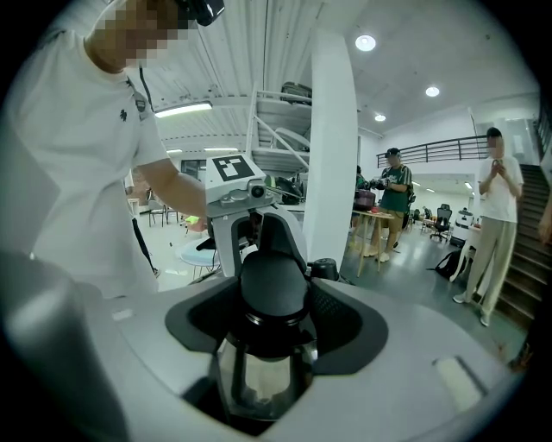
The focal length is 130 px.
Comparing how far point [338, 201] and point [385, 138] are from the camera, the nearer is point [338, 201].
Of point [184, 223] and point [257, 124], the shallower in depth is point [257, 124].
The distance between the lens and point [209, 173] is 163 mm.
From the viewpoint of this photo, point [340, 230] is 775 mm away.
